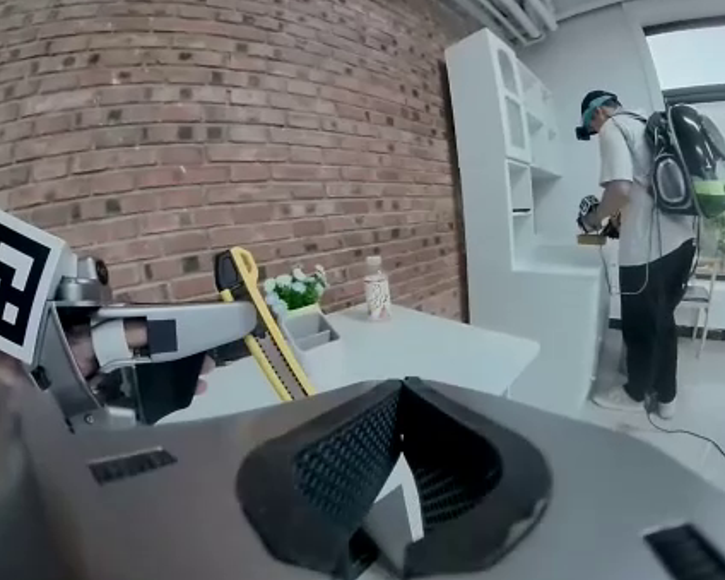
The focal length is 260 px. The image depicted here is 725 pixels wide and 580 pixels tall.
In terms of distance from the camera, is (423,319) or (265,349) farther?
(423,319)

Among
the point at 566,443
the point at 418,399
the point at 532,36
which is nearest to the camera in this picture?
the point at 566,443

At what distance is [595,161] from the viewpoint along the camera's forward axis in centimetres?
128.9

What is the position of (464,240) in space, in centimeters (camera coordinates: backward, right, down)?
(-127.3, 53.5, -25.7)

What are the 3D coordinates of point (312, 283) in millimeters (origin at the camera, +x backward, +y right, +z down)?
(-694, -135, -17)

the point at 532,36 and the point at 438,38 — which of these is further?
the point at 532,36

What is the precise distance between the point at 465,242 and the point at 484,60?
0.91m

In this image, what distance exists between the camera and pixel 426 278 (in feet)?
3.76

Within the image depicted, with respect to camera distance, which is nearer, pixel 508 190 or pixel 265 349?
pixel 265 349

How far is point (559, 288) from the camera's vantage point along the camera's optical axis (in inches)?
33.40

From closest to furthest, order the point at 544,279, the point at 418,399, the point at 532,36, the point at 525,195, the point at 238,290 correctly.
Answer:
the point at 418,399 → the point at 238,290 → the point at 544,279 → the point at 525,195 → the point at 532,36

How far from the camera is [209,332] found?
0.523 feet

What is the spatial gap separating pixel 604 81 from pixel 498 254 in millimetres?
1782

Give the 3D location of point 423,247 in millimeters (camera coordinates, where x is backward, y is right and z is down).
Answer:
(-1109, 267, -187)

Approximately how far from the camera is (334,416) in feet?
0.27

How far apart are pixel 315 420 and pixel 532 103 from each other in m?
1.77

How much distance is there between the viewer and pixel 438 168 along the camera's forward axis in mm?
1099

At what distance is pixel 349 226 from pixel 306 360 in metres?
0.54

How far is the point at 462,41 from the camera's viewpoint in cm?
83.9

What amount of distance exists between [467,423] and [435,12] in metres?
1.84

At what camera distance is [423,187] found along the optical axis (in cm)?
105.9

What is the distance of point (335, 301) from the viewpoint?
90.5cm

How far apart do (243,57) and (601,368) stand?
2.20 metres
